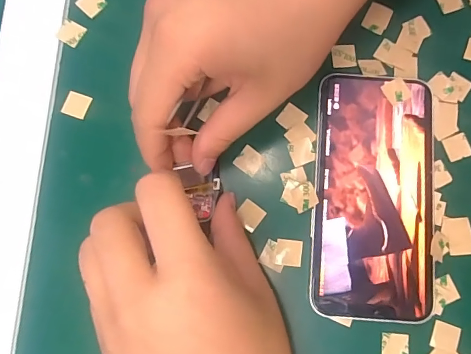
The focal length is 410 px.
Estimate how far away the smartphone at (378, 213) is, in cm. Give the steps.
Opposite edges: (372, 77), (371, 320)
Actual size across the view ≈ 14.6 cm
Size in pixels = √((372 - 371)² + (320 - 77)²) = 243 px
Depth = focal length · actual size / size in pixels = 410 · 14.6 / 243 = 24.6 cm
